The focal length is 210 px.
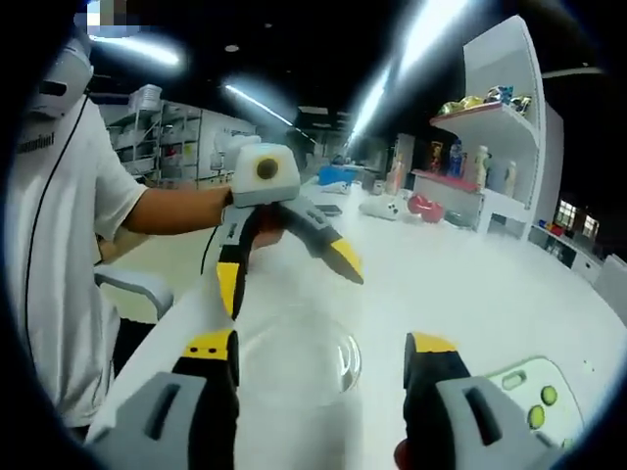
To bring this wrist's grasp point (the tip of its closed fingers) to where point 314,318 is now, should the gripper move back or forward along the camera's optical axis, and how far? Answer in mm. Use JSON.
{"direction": "forward", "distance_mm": 80}

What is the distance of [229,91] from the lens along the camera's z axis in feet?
12.386

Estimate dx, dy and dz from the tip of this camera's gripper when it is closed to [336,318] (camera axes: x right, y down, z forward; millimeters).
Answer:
(2, 34, 83)

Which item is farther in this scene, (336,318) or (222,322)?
(336,318)

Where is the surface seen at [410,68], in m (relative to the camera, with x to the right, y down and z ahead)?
(1.497, -2.901, 2.456)

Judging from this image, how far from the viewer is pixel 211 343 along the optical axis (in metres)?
0.080

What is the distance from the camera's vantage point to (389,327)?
202 mm

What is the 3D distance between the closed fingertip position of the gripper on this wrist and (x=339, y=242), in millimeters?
86

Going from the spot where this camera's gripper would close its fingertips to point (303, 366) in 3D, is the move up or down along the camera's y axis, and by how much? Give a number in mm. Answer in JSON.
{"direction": "down", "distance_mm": 56}

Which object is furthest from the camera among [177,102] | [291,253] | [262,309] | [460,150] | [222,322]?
[177,102]

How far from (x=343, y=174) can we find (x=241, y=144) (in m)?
1.012

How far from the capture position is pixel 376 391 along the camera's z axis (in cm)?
12.8

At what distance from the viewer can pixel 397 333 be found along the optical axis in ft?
0.634

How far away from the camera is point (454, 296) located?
256 mm

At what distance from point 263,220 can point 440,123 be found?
1321 mm

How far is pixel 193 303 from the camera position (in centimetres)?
19.6

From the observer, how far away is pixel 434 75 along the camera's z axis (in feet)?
7.963

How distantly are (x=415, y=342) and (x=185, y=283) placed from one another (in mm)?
1758

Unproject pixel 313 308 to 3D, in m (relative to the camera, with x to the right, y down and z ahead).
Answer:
(-0.013, 0.082, 0.222)

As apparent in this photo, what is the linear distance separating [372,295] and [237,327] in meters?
0.169

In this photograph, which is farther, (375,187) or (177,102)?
(177,102)

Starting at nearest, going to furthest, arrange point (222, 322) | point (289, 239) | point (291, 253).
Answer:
point (222, 322) < point (291, 253) < point (289, 239)

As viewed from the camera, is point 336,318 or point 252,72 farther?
point 252,72

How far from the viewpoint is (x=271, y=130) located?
5728 millimetres

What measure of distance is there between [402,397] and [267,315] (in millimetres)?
155

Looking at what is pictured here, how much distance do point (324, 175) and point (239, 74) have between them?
4.117 m

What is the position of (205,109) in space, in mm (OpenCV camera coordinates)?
(-2865, -3046, 3676)
